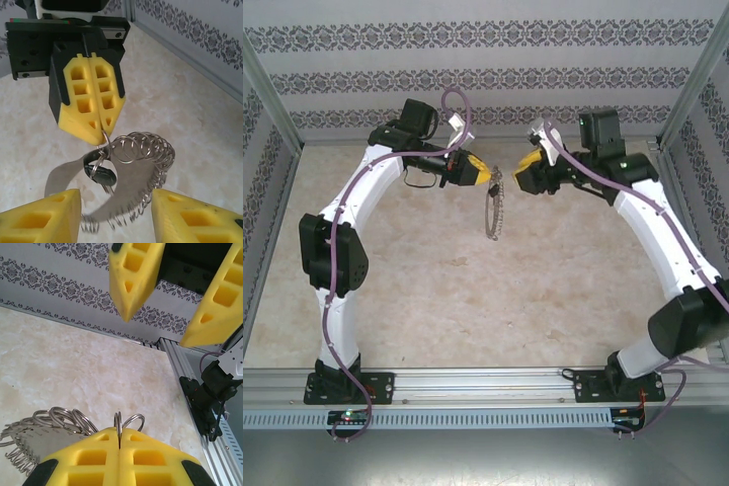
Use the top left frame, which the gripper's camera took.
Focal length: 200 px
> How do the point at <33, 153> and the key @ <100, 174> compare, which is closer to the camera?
The key @ <100, 174>.
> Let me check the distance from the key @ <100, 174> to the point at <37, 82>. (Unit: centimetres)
56.4 centimetres.
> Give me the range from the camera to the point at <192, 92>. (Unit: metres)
0.532 metres.
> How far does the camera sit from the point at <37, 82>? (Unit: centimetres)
63.1 centimetres.
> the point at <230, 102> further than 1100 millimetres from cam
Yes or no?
No.
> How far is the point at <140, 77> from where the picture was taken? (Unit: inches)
23.2 inches.
